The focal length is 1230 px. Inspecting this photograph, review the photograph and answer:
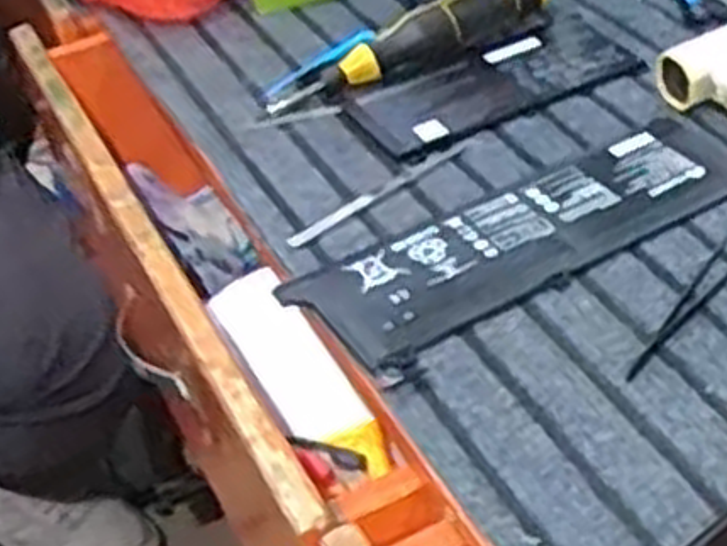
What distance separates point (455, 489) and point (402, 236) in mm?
189

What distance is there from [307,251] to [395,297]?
80mm

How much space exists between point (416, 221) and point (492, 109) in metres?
0.124

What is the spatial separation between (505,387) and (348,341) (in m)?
0.090

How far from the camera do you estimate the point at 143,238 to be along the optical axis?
747 millimetres

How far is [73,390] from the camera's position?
3.675 feet

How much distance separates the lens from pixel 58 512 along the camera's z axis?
1497 mm

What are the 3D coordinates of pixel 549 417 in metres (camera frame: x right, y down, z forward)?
(0.087, 0.067, 0.567)

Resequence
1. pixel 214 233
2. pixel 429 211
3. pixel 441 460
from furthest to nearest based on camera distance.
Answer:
pixel 214 233 > pixel 429 211 > pixel 441 460

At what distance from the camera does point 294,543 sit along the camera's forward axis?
5.098 feet

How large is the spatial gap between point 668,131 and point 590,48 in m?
0.128

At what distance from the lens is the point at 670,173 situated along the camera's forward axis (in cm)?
69.5

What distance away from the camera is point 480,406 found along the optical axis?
0.579 metres

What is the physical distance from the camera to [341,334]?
634 millimetres

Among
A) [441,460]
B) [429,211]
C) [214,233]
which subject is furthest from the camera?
[214,233]

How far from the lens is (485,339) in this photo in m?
0.612

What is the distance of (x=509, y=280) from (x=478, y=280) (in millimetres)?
17

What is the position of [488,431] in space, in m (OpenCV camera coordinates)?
(0.059, 0.073, 0.565)

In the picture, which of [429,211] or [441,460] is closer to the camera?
[441,460]

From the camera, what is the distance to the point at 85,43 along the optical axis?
104.9 centimetres

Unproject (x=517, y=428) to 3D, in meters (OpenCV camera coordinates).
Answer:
(0.072, 0.072, 0.564)
